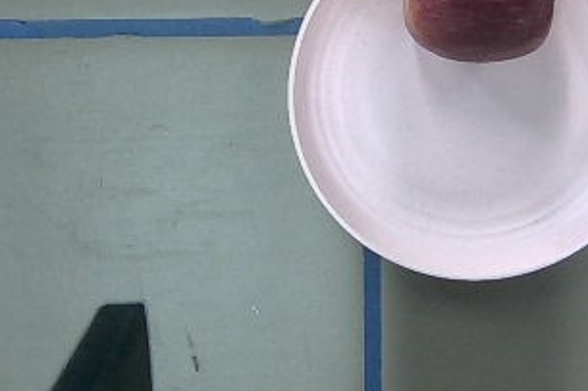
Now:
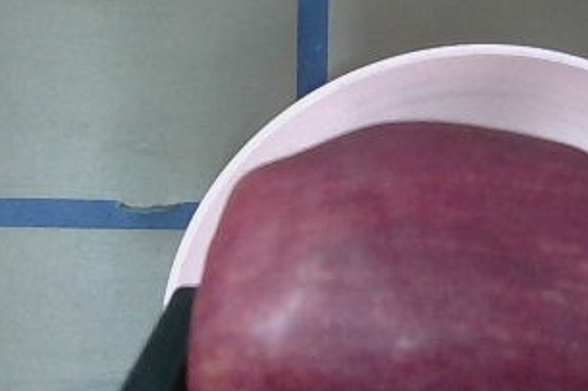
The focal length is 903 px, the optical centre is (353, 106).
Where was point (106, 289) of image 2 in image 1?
[247, 74]
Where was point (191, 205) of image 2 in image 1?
[299, 19]
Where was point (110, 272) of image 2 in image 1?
[250, 63]
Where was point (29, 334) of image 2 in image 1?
[200, 104]
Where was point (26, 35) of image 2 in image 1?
out of view
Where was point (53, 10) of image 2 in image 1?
out of view
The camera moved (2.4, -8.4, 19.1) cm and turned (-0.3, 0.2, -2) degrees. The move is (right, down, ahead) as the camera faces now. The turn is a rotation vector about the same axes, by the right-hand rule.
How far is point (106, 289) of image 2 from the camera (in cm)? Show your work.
Match in image 1: (247, 74)
Lens distortion: small
Corrected for the turn = (247, 74) rotated by (0.3, -0.2, 2) degrees = (245, 66)
Shift in y = 66 - 289 = -223 px
Pixels from centre = 66 - 106 = -40 px
Depth = (focal length × move down - pixels from centre × move ahead) / shift = (903 × (-8.4) - (-40) × 19.1) / (-223) = (-7585.2 - (-764)) / (-223) = -6821.2 / (-223) = 30.6 cm
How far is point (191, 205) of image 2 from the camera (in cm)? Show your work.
Match in image 1: (299, 19)
Lens distortion: small
Corrected for the turn = (299, 19) rotated by (0.3, -0.2, 2) degrees = (299, 12)
Shift in y = 12 - 205 = -193 px
Pixels from centre = 12 - 106 = -94 px
Depth = (focal length × move down - pixels from centre × move ahead) / shift = (903 × (-8.4) - (-94) × 19.1) / (-193) = (-7585.2 - (-1795.4)) / (-193) = -5789.8 / (-193) = 30.0 cm
